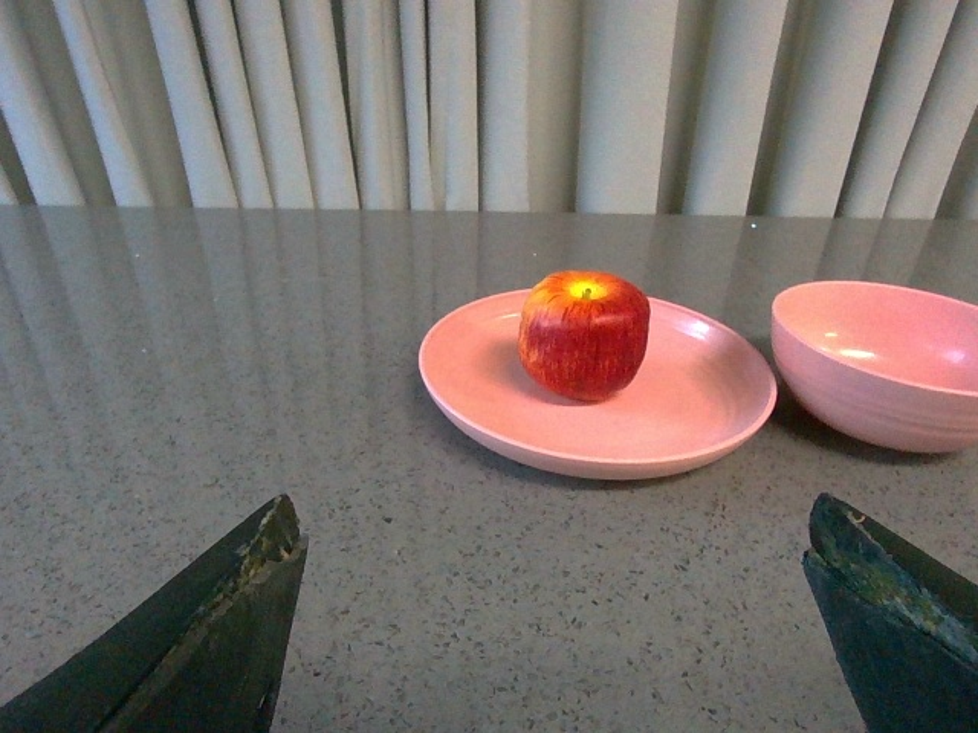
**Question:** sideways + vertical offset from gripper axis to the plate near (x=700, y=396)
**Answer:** Move the gripper 11 cm to the right and 12 cm down.

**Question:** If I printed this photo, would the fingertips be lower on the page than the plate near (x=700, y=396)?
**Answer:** Yes.

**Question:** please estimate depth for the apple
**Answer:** About 31 cm from the camera.

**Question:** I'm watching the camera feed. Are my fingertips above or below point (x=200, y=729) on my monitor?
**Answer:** The fingertips appear above point (x=200, y=729) in the photo.

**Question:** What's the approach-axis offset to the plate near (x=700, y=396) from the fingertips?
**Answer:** Around 22 cm to go.

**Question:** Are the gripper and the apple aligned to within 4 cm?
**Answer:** No.

